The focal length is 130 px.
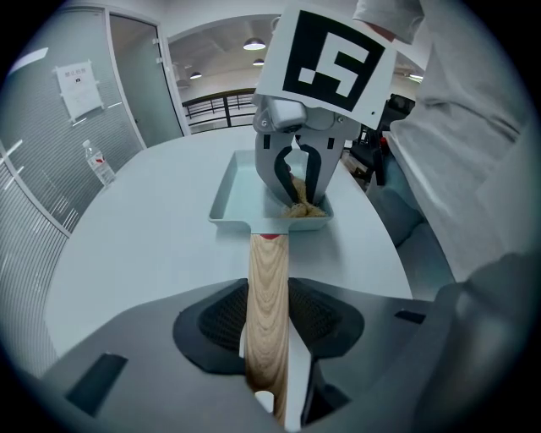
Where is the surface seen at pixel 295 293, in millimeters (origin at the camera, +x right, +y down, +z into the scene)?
(22, 57, 86)

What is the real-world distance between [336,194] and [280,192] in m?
0.121

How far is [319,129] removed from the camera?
0.314ft

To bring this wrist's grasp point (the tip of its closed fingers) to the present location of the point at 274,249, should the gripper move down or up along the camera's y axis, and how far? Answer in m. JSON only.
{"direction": "up", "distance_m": 0.025}

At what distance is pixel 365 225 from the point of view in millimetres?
171

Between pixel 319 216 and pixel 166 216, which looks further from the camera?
pixel 166 216

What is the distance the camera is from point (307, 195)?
0.559ft

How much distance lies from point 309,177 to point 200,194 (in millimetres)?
189

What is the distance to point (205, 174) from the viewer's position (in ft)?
0.834

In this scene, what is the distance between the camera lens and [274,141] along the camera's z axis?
0.381 ft

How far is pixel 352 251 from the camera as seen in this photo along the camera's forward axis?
147 millimetres

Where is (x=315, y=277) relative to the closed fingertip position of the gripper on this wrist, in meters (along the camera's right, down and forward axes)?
(0.048, 0.015, 0.021)

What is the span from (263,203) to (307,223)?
0.080m

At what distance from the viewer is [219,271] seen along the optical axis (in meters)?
0.137

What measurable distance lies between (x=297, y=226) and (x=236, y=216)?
9.1cm

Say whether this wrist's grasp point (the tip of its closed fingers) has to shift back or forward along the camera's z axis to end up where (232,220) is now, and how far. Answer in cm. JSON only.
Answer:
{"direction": "forward", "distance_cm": 4.1}

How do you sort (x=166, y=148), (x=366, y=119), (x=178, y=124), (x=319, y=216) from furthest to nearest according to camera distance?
(x=178, y=124), (x=166, y=148), (x=319, y=216), (x=366, y=119)

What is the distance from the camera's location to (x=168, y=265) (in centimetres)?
13.9

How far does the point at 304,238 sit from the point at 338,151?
4.43 inches

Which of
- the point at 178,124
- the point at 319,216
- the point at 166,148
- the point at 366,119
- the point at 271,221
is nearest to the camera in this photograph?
the point at 366,119

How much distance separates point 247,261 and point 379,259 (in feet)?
0.578

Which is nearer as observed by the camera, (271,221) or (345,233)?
(271,221)

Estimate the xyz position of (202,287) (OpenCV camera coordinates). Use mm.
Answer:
(-72, 79, 124)

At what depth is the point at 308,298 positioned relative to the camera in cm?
7.1

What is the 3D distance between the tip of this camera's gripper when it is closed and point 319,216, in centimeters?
9.3

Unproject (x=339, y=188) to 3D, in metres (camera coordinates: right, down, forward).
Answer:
(0.141, -0.057, 0.224)

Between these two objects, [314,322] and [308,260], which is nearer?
[314,322]
